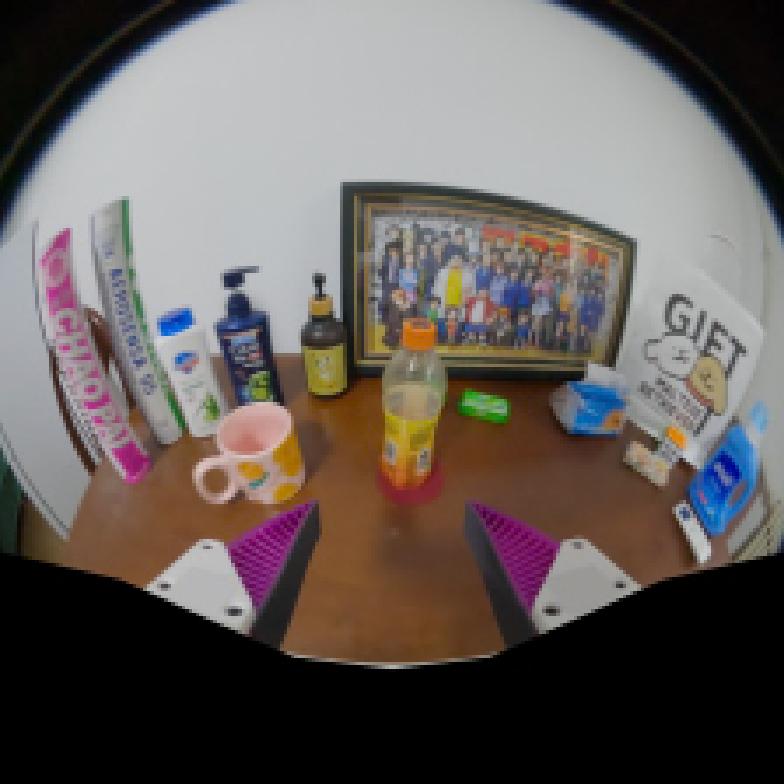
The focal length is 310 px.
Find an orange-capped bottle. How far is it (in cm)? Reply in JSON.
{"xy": [414, 411], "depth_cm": 28.6}
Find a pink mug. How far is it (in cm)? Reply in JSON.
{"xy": [257, 456], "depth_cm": 29.1}
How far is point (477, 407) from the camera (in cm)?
48.9
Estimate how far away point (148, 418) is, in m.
0.362
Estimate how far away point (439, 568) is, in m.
0.293
